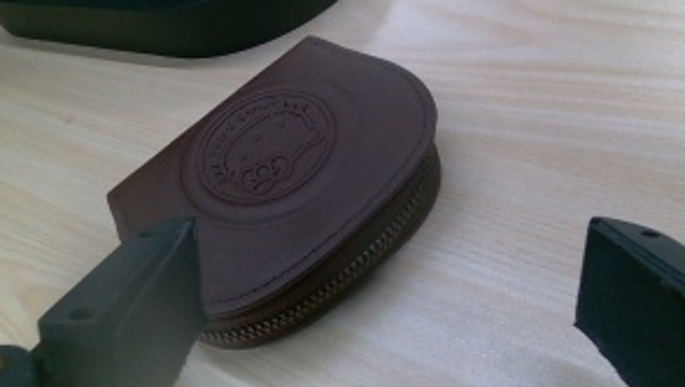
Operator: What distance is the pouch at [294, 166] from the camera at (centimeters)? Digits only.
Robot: 15.8
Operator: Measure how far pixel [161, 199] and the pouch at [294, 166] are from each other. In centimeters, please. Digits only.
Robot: 4.6
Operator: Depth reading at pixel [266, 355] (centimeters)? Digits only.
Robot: 15.5
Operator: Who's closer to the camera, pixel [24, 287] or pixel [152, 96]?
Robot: pixel [24, 287]
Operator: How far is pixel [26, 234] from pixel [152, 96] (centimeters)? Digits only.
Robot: 8.4
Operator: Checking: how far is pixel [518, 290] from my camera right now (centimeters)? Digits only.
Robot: 14.4
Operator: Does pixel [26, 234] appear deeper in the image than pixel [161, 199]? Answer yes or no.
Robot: Yes
